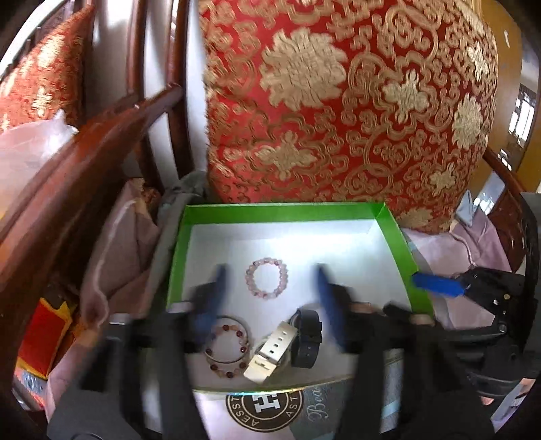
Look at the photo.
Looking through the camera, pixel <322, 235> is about 11.9 inches away.
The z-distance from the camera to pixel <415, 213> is 10.7 inches.
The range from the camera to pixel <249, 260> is 11.0 inches.
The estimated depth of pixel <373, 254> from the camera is 11.4 inches.
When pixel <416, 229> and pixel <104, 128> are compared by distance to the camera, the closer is pixel <104, 128>.
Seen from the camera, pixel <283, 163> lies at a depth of 8.5 inches.
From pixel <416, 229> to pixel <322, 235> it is 7.5 inches.
